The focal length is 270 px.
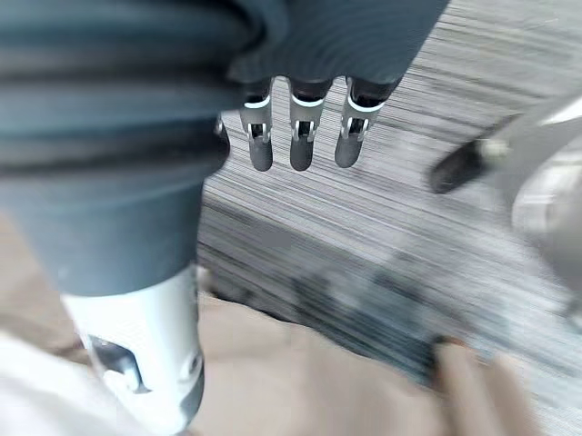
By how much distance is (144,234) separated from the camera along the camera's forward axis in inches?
2.45

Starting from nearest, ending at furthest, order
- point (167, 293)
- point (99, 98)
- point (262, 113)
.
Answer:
point (99, 98), point (167, 293), point (262, 113)

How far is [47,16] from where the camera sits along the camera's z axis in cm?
3.7

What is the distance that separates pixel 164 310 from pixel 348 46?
0.08 metres

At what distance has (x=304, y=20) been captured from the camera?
5.4 cm

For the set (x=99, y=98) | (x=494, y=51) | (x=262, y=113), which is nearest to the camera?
(x=99, y=98)

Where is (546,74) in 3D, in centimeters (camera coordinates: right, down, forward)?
(45.9, -27.0, 46.9)

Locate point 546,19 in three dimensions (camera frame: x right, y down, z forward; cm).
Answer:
(45.8, -36.6, 45.9)

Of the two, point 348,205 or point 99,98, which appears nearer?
point 99,98

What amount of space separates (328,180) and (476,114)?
299mm

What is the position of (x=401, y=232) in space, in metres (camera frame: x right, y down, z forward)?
(0.247, 0.007, 0.576)

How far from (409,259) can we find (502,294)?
17.8 cm

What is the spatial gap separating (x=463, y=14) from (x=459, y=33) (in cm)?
3.4

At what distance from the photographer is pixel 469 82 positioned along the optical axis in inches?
20.15

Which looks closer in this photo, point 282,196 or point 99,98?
point 99,98

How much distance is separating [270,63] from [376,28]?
0.080 ft

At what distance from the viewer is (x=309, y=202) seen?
64.1 centimetres

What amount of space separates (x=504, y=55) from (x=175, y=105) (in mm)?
669

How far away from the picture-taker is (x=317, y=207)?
2.080ft

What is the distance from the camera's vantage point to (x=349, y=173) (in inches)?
23.81

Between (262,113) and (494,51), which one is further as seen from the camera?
(494,51)

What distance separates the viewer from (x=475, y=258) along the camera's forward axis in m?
0.54

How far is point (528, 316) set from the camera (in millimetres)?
517
